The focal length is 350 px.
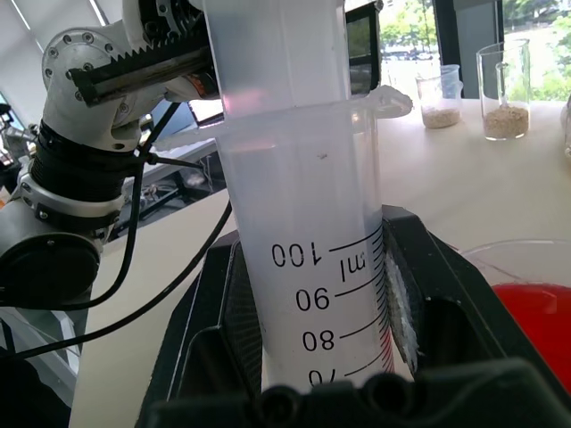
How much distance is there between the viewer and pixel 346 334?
7.8cm

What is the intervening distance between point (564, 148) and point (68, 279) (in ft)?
1.95

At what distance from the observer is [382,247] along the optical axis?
0.261ft

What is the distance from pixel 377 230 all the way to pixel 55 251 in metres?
0.24

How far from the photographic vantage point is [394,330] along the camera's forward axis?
0.09 meters

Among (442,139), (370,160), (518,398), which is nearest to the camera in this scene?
(518,398)

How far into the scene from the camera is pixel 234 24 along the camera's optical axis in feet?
0.21

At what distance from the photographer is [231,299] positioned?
67 millimetres

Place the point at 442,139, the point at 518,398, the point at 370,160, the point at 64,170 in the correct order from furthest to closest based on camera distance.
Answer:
the point at 442,139, the point at 64,170, the point at 370,160, the point at 518,398

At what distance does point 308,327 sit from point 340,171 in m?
0.04

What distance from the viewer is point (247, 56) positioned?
67mm

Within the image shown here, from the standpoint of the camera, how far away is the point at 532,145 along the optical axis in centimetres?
49.5

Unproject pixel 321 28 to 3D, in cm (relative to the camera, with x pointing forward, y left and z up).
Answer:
(6.5, -0.8, 3.4)

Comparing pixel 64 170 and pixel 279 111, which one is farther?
pixel 64 170

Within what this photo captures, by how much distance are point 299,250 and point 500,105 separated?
0.53 meters

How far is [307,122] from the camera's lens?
6.6 cm

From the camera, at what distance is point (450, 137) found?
0.60 m

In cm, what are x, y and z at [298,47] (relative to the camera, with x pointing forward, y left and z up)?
(6.5, -0.3, 3.1)

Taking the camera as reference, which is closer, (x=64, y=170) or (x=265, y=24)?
(x=265, y=24)

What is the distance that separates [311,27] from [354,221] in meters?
0.04

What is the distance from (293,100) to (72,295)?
26.4cm

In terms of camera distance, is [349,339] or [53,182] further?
[53,182]

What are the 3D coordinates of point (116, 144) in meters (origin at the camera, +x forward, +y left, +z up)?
(0.228, 0.107, 0.045)
